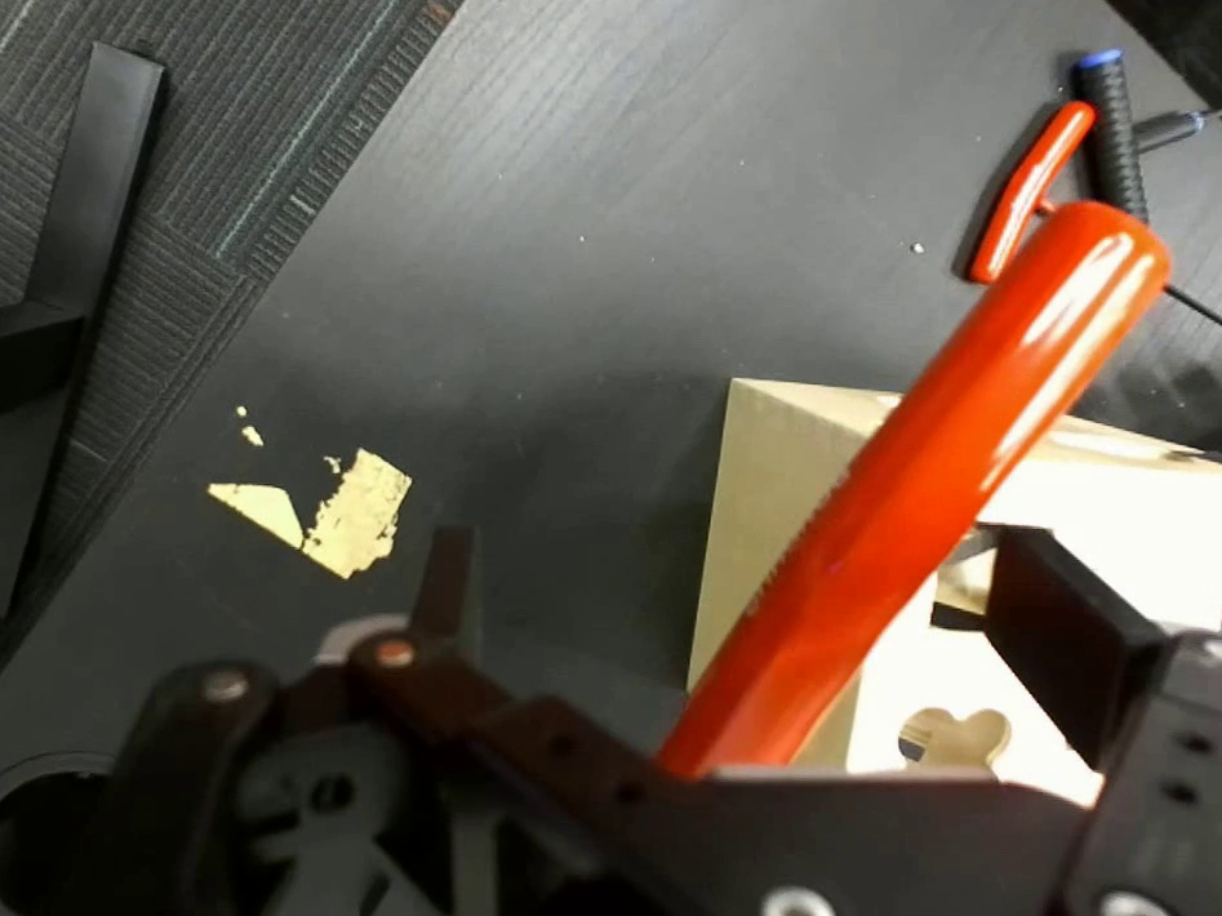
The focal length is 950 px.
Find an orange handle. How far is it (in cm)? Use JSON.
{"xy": [928, 490], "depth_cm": 13.9}
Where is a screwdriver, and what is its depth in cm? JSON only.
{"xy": [1115, 142], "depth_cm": 38.1}
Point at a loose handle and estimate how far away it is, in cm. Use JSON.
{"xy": [1031, 191], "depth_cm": 37.8}
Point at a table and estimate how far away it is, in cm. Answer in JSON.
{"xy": [599, 247], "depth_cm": 36.8}
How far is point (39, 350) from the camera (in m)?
0.871
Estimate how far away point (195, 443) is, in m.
0.362
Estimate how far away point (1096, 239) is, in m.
0.134
